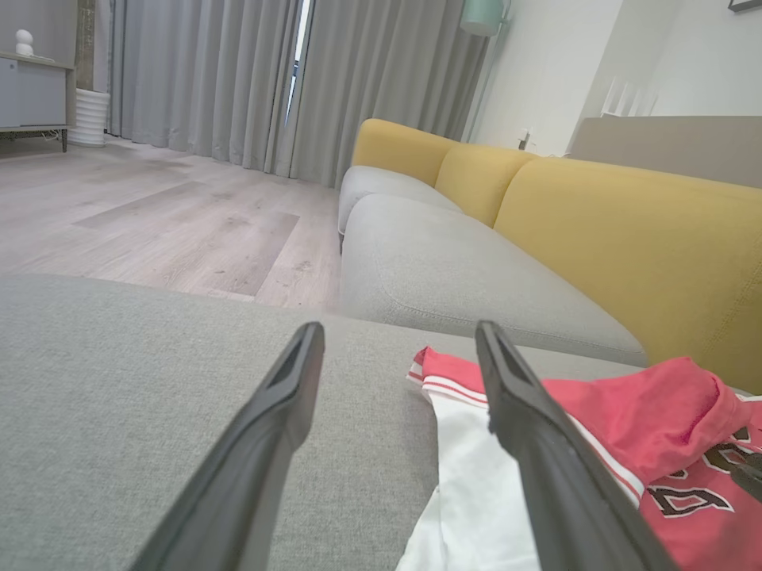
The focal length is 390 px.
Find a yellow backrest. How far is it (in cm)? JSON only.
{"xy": [723, 266], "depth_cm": 68.6}
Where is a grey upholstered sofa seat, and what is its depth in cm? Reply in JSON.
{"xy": [437, 274], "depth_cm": 72.4}
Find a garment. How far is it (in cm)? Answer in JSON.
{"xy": [667, 425], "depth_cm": 27.8}
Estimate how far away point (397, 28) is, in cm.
308.1
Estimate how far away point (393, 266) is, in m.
0.750
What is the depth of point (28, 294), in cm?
33.1
